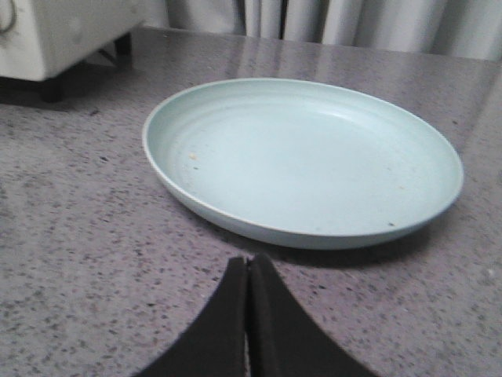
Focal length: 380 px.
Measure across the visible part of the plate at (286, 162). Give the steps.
Actual size ~ 18.4 cm
Edges: (142, 138), (460, 191)
Size in the image = sqrt((460 - 142)**2 + (191 - 138)**2) = 322 px
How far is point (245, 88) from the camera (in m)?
0.328
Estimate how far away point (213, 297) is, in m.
0.088
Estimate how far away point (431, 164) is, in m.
0.261
